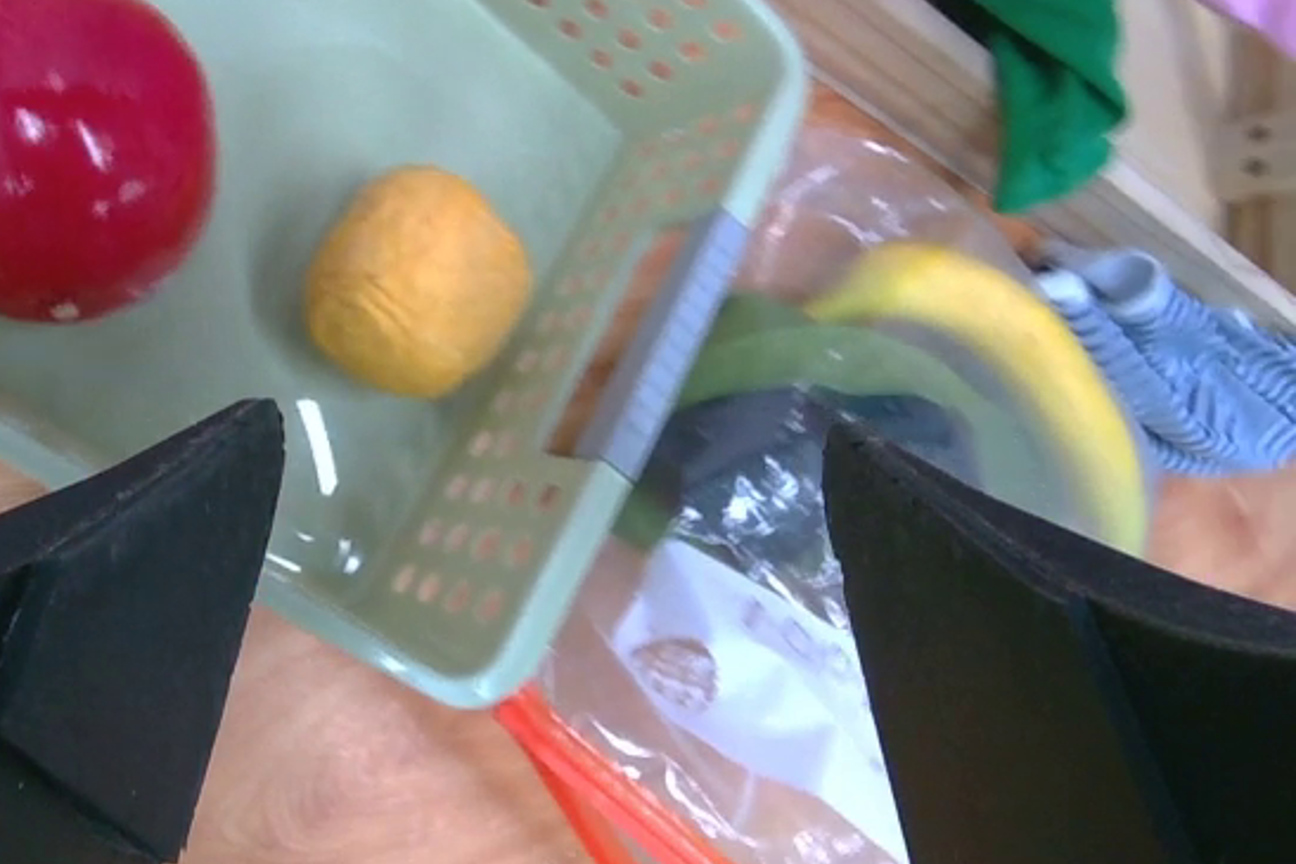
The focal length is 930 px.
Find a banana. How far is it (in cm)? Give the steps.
Position in the image: (903, 282)
Edges: (860, 256), (1143, 475)
Span in pixels = sqrt((1143 - 860)^2 + (475 - 256)^2) = 358 px
Real span: about 13.8 cm
Depth = focal length * real span / span in pixels = 930 * 13.8 / 358 = 35.8 cm
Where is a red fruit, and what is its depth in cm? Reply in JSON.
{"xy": [29, 140], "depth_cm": 16.8}
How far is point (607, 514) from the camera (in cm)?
22.1
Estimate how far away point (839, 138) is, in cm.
32.1
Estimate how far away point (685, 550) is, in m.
0.259
